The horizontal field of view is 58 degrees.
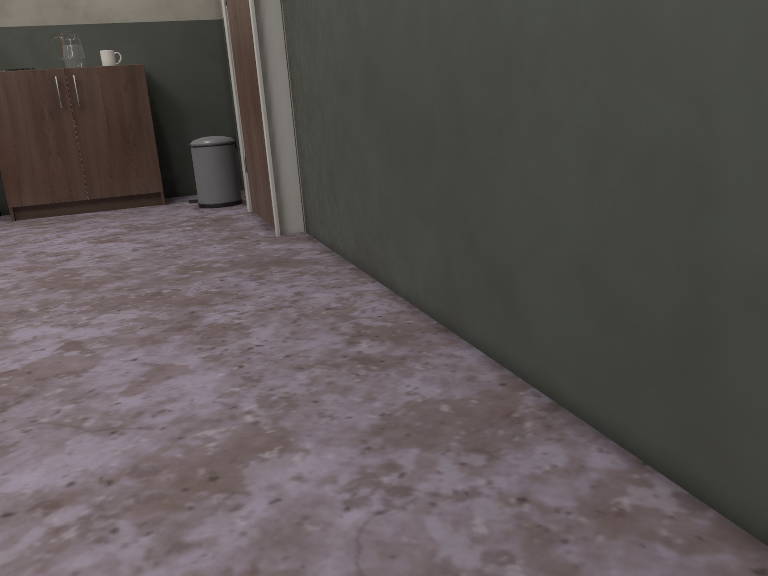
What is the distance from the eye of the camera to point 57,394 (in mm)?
1294

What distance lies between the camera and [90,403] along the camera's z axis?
123.9cm

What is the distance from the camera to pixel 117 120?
13.123ft

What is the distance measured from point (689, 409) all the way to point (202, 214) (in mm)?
3172

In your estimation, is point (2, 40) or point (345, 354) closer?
point (345, 354)

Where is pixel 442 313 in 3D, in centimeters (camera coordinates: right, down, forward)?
(12.8, 5.6, 151.3)

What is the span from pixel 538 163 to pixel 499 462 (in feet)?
1.46

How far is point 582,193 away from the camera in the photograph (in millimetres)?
946

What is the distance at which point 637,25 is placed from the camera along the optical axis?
0.79 metres

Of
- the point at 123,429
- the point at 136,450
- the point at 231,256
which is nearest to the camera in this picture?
the point at 136,450

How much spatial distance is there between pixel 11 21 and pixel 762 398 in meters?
4.59

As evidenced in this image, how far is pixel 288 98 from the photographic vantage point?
8.943 ft

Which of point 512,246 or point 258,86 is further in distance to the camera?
point 258,86

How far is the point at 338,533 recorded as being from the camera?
0.80 meters

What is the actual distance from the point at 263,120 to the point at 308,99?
32.6 cm

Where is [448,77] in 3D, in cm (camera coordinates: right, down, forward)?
(12.2, -39.7, 130.2)

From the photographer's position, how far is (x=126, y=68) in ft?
12.98

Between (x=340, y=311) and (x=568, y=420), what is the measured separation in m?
0.77

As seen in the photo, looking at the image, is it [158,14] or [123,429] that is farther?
[158,14]

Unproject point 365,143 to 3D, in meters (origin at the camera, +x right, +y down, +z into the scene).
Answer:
(-0.050, -0.391, 1.869)

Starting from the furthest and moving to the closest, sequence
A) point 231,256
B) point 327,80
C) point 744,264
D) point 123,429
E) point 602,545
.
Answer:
point 231,256 → point 327,80 → point 123,429 → point 602,545 → point 744,264

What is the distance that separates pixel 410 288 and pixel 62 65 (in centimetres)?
352.0

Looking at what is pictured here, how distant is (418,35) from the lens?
4.624 feet
